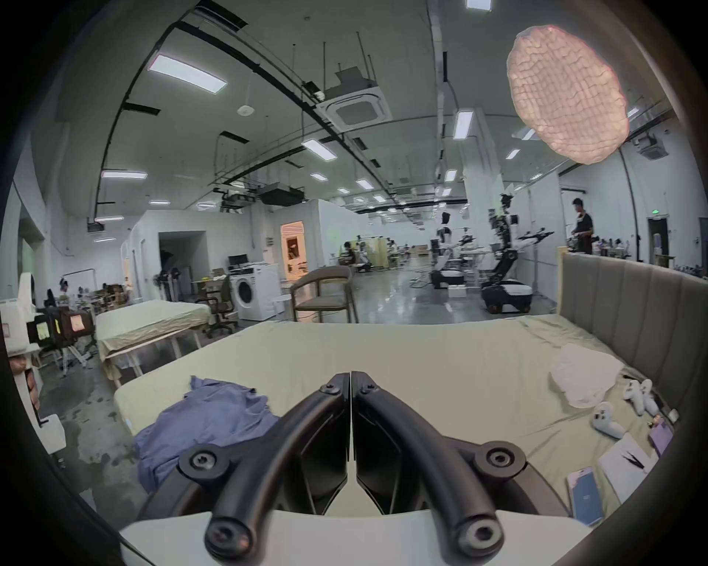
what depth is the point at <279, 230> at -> 8.22 m
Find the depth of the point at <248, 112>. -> 2.25 m
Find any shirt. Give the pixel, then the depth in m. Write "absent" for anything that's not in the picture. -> <206, 417>, 0.43 m
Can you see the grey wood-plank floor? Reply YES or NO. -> NO
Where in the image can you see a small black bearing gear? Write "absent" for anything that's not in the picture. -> absent
